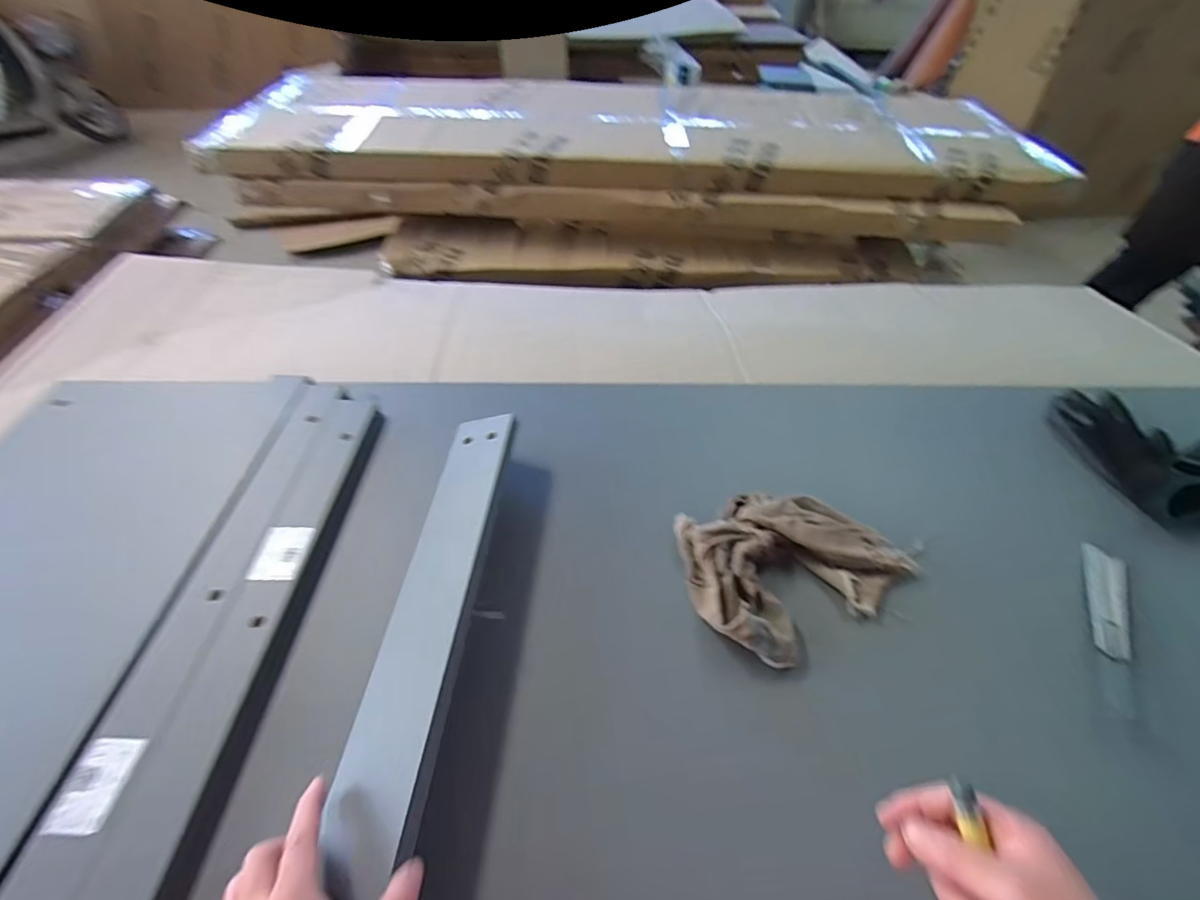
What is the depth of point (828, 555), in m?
0.526
